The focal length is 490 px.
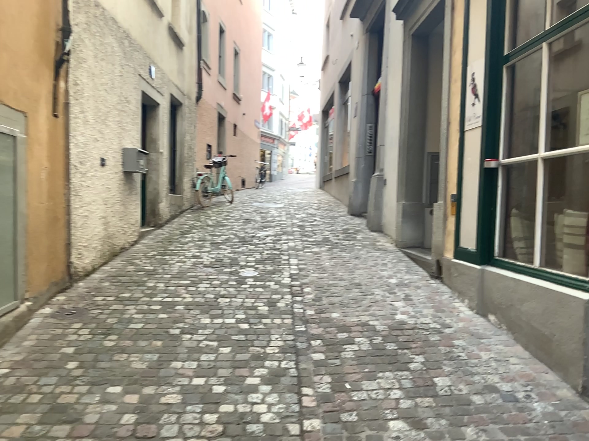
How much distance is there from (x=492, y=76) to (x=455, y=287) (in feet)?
5.81

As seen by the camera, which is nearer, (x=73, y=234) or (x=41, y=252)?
(x=41, y=252)

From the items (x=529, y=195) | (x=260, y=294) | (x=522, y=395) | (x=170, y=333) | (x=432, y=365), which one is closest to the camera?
(x=522, y=395)

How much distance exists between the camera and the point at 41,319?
11.9 ft

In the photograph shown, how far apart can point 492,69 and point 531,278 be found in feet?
5.39

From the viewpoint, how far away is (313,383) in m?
2.78

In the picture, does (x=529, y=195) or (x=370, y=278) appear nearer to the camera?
(x=529, y=195)

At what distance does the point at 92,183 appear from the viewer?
16.1 ft

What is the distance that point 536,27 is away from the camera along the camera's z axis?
3.49 meters

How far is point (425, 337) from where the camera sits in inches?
134

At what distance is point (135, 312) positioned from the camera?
12.6 ft

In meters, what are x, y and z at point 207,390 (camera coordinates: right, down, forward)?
(-0.45, 0.93, 2.68)

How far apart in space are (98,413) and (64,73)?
310 centimetres

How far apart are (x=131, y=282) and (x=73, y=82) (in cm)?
190

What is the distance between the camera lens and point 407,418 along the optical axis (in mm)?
2430

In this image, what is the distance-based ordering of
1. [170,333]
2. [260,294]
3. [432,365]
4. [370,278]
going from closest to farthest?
[432,365], [170,333], [260,294], [370,278]

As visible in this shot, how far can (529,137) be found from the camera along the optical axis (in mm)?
3736

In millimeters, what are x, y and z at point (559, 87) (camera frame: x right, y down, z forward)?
(2111, -1047, 3850)

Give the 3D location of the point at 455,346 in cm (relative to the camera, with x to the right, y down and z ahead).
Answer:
(110, 83, 324)

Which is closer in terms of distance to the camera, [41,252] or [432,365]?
[432,365]

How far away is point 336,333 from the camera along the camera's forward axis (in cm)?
352

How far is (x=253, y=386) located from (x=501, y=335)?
70.8 inches

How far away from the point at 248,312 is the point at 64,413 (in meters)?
1.71
